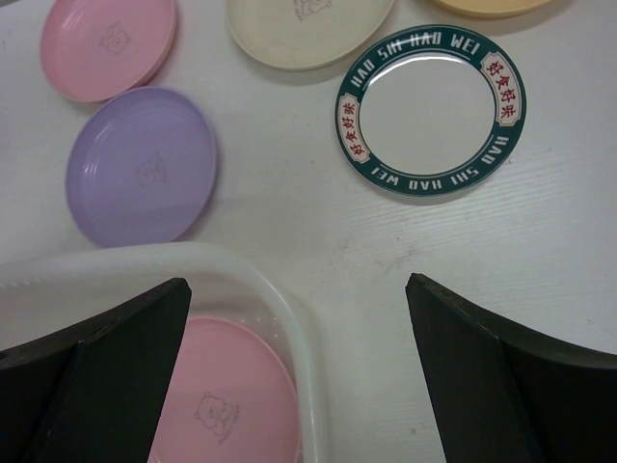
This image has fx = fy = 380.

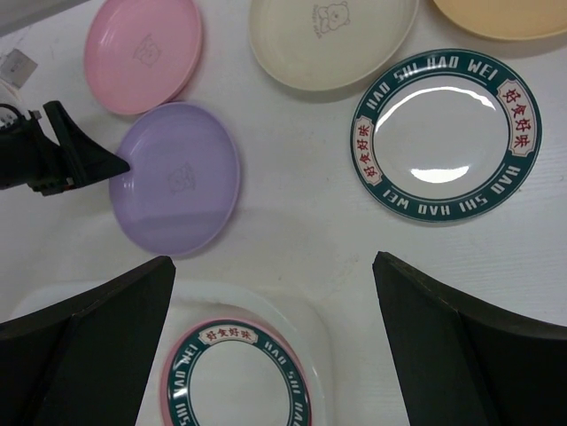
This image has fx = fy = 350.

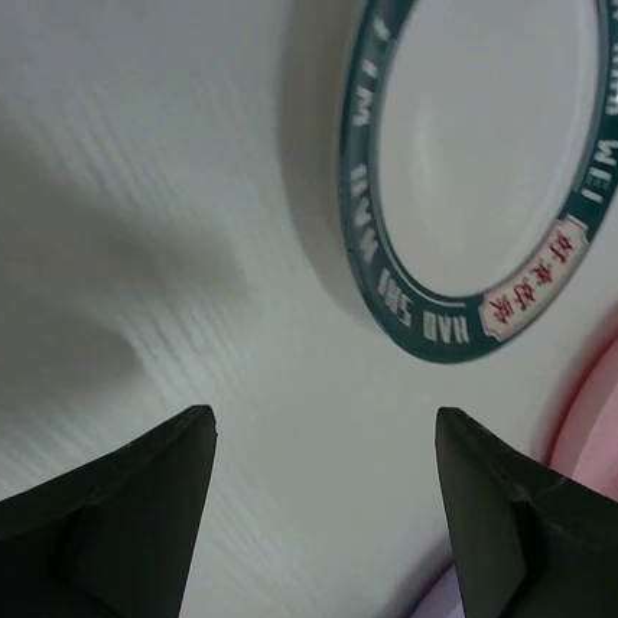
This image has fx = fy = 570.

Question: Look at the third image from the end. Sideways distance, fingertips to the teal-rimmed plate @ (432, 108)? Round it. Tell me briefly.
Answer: I'd say 13 cm to the right.

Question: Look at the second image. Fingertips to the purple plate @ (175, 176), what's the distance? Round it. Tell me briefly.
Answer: approx 36 cm

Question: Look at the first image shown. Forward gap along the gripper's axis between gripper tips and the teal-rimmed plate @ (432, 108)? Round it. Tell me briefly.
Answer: Roughly 26 cm ahead of the tips.

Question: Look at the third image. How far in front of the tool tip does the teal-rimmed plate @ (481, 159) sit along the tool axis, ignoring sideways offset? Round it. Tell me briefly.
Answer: 11 cm or so.

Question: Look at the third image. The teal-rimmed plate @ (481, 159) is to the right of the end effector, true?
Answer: yep

